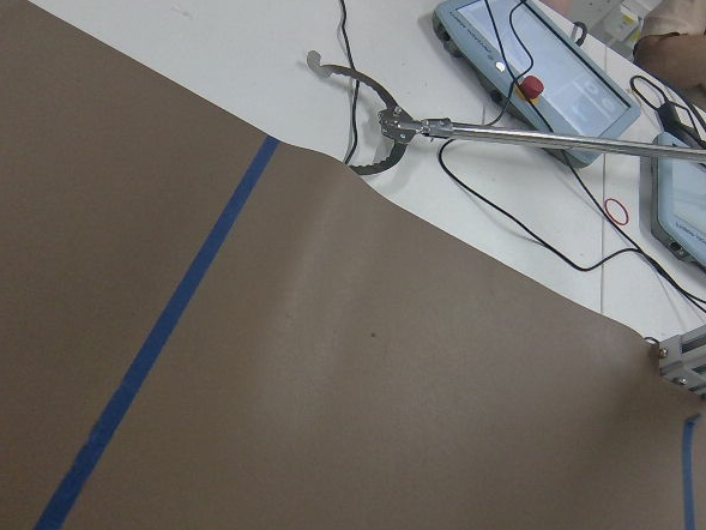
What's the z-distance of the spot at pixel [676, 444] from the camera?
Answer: 43.7 centimeters.
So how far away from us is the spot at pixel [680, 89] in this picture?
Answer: 119.9 centimeters.
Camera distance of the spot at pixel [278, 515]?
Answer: 29.5 centimeters.
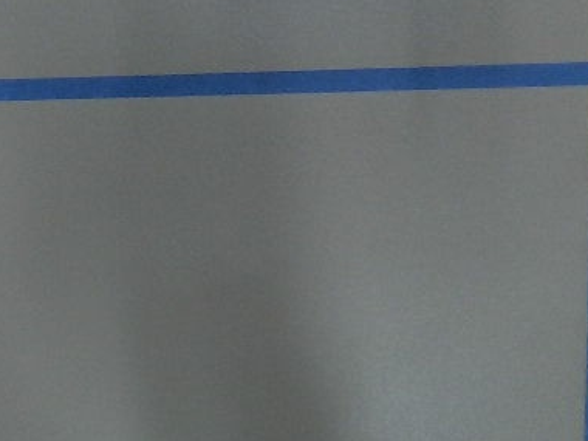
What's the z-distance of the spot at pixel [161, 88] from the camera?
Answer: 32.6 centimeters.
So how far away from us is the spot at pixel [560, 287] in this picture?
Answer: 32.4 centimeters.
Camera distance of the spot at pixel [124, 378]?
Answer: 34.0 centimeters.
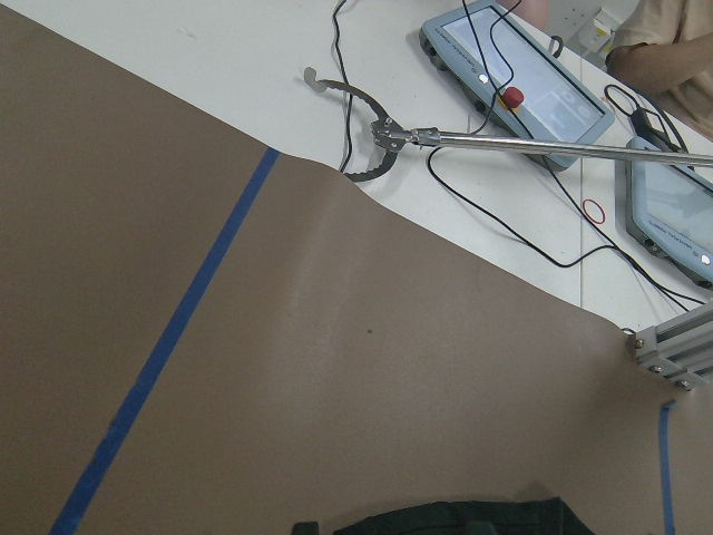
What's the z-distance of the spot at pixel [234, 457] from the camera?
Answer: 29.7 centimeters.
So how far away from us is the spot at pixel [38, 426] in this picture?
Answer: 26.5 centimeters.
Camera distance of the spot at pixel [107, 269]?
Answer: 31.8 centimeters.
